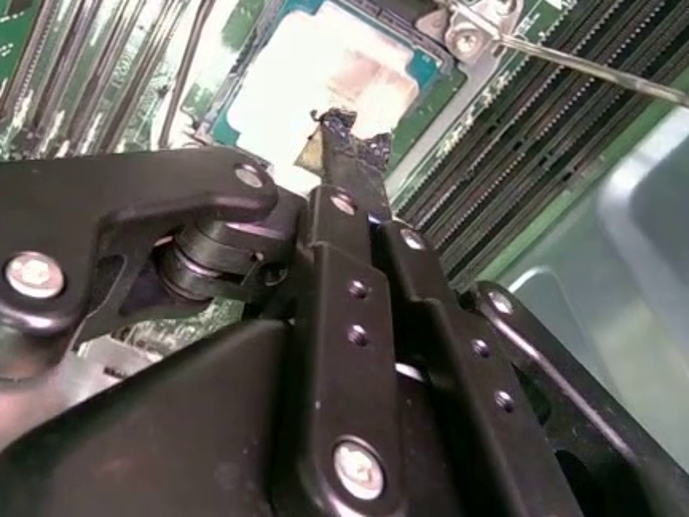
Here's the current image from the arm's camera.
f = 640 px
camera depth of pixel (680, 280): 0.171 metres
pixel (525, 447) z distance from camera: 0.082 metres
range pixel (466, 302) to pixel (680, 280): 0.079 metres
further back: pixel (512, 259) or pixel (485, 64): pixel (512, 259)
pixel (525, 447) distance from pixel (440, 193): 0.128 metres
